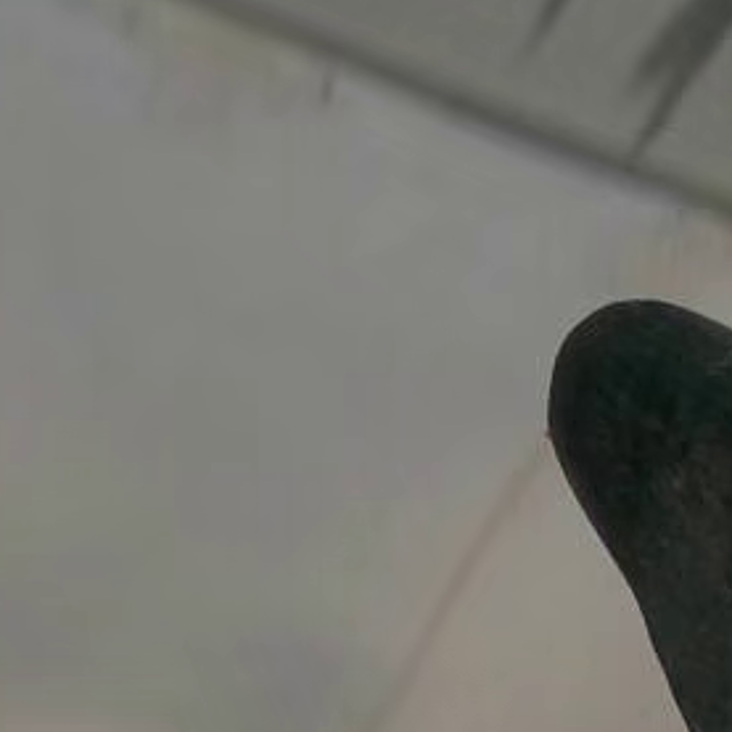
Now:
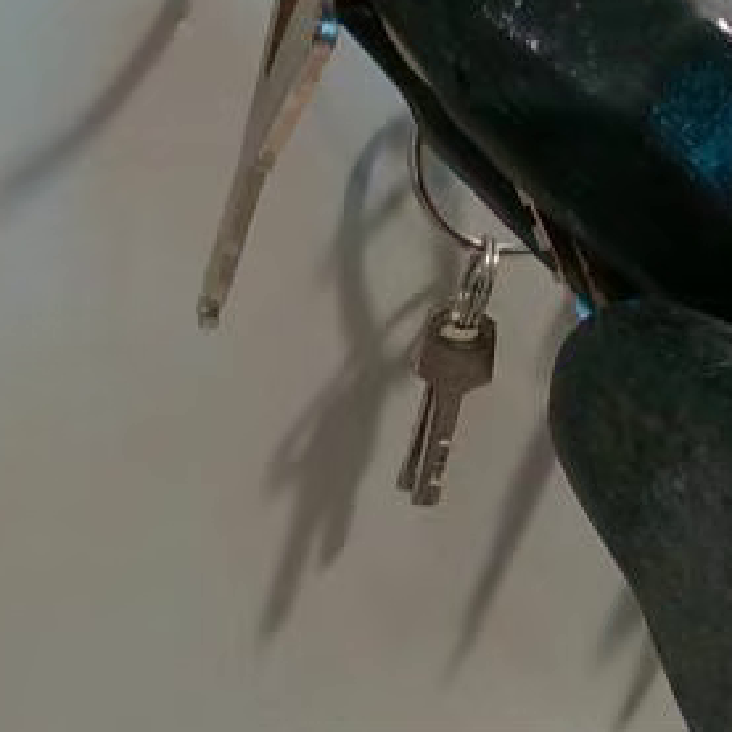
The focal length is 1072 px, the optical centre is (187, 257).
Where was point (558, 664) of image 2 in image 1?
[600, 79]
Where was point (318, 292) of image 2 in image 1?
out of view
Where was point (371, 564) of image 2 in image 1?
out of view
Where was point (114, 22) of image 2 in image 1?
out of view
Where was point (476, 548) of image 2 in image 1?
out of view
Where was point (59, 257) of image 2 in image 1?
out of view
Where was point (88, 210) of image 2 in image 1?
out of view
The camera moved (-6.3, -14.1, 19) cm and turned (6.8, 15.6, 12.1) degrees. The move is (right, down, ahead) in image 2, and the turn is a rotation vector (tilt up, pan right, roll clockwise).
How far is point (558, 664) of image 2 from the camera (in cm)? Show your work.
In image 1: (600, 79)
Lens distortion: small
Without the rotation = (600, 79) rotated by (-6.8, -15.6, -12.1) degrees = (258, 167)
Disparity in y = 167 - 664 = -497 px
Pixels from centre = 167 - 257 = -90 px
Depth = (focal length · move down - pixels from centre · move ahead) / disparity = (1072 · (-14.1) - (-90) · 19) / (-497) = (-15115.2 - (-1710)) / (-497) = -13405.2 / (-497) = 27.0 cm
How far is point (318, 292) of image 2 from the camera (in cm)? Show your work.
In image 1: out of view, so can't triangulate
Depth ≈ 20.6 cm
